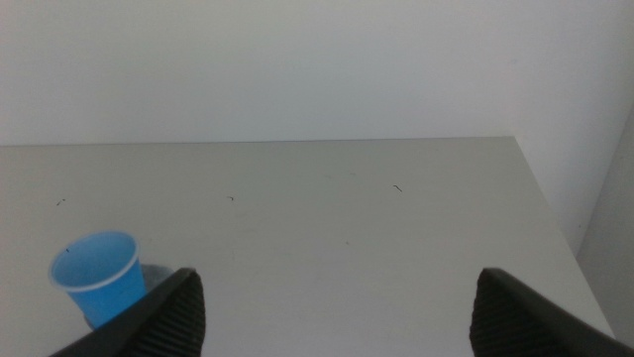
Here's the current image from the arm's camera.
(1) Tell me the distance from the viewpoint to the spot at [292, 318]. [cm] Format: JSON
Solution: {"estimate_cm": 41.3}
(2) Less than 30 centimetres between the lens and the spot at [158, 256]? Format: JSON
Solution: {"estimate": false}
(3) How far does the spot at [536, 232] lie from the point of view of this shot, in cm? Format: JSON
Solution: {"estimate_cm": 48.4}
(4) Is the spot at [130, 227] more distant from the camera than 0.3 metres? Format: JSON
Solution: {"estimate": true}
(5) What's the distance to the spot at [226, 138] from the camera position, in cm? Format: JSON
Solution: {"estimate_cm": 68.0}
